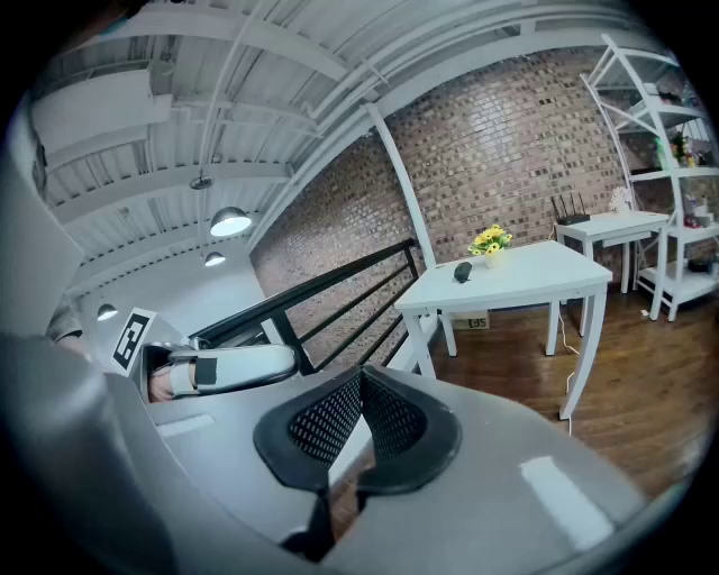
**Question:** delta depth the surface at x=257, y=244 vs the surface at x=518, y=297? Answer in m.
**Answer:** ~4.00 m

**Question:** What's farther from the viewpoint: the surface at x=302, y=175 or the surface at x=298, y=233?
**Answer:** the surface at x=298, y=233

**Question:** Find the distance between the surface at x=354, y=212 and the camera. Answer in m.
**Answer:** ~2.12 m

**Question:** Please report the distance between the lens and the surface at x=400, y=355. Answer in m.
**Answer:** ~1.31 m

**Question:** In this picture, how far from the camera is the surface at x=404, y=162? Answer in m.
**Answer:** ~1.52 m

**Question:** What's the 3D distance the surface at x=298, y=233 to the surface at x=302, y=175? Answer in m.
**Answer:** ~1.04 m

